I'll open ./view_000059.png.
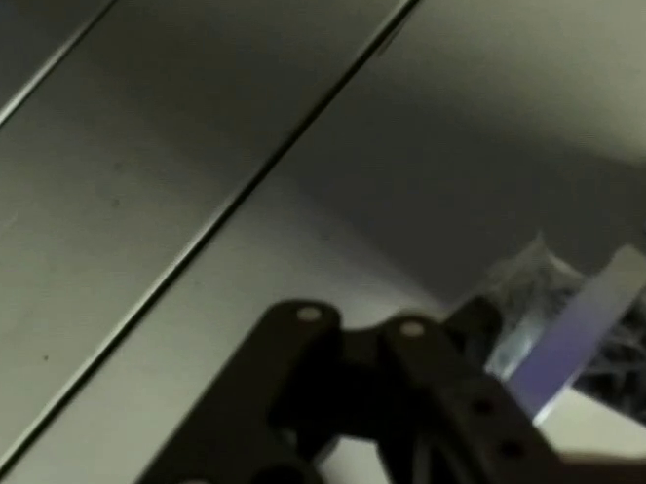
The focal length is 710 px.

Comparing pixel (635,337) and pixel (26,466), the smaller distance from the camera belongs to pixel (635,337).
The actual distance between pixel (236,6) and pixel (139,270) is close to 8.6 centimeters.
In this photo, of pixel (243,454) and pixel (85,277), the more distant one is pixel (85,277).
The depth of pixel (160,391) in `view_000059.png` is 20.3 centimeters.
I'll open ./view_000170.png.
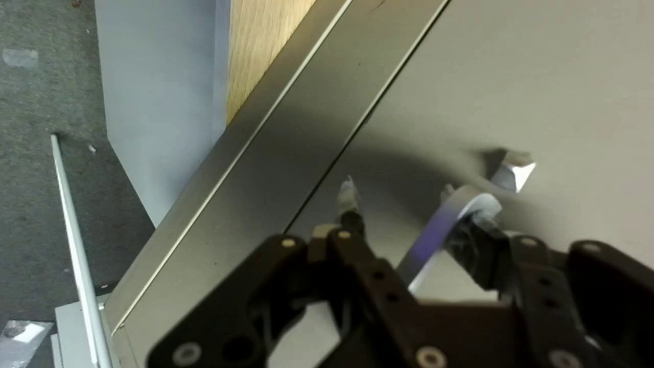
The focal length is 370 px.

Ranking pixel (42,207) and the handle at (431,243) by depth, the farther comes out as pixel (42,207).
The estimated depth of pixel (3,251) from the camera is 101.7 centimeters.
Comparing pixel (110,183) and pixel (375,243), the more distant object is pixel (110,183).
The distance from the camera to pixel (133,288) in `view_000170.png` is 31.6 centimeters.
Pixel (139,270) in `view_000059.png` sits 21.3 centimeters from the camera.
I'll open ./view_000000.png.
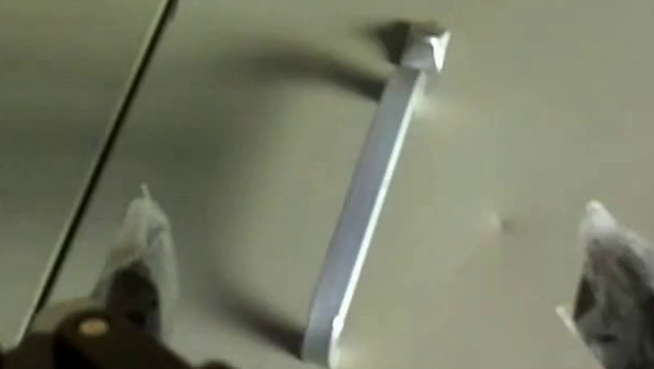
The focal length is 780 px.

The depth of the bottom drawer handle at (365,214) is 22.9 centimeters.
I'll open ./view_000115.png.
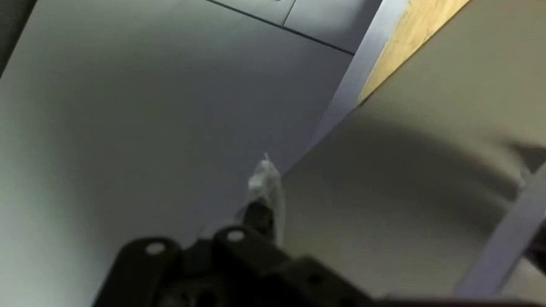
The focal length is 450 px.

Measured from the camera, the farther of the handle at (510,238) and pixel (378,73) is pixel (378,73).
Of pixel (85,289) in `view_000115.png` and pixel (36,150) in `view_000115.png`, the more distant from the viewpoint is pixel (36,150) in `view_000115.png`.
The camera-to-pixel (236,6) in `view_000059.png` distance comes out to 22.5 centimeters.
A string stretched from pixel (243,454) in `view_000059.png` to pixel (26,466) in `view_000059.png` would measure 14.3 centimeters.
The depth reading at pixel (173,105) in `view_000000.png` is 27.5 centimeters.
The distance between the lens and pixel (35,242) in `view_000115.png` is 66.4 centimeters.
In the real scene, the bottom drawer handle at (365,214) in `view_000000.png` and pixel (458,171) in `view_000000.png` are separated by 4.3 centimeters, point to point.
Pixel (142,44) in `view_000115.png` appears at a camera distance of 65.0 centimeters.
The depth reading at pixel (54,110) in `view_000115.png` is 72.9 centimeters.
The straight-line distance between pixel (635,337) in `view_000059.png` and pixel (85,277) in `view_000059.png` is 15.8 centimeters.
